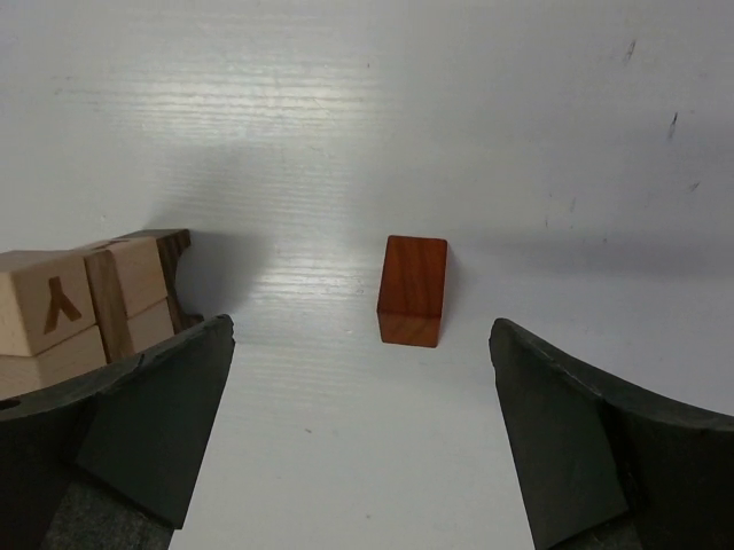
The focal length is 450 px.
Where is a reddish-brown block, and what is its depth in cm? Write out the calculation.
Pixel: (414, 269)
Opposite edges: (406, 344), (416, 237)
Size in pixels = √((416 - 406)² + (344 - 237)²) = 107 px
True size ≈ 5.3 cm
Depth = focal length · true size / size in pixels = 450 · 5.3 / 107 = 22.3 cm
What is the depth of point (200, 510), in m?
0.299
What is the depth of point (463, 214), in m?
0.216
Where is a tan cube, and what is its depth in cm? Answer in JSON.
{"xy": [44, 289], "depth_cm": 15.3}
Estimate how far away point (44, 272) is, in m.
0.153
